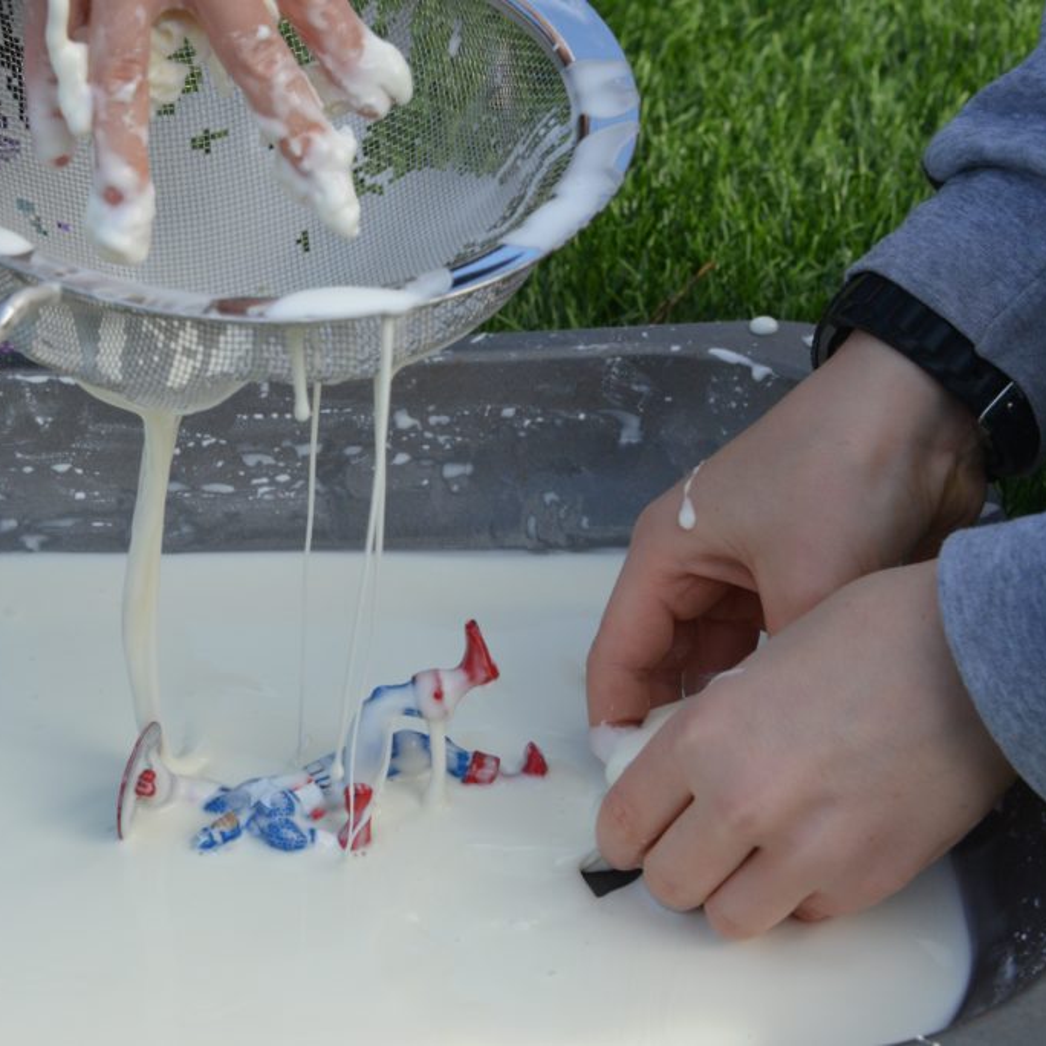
Estimate the physical length of the black wristwatch from the picture. Use centimetres.
Answer:
approx. 6 cm
The small toy figure in liquid length (centimetres)?
Answer:
approx. 11 cm
what is distance between the small toy figure in liquid at (317,788) and the black wristwatch at (938,363)
Use centimetres.
Answer:
approx. 19 cm
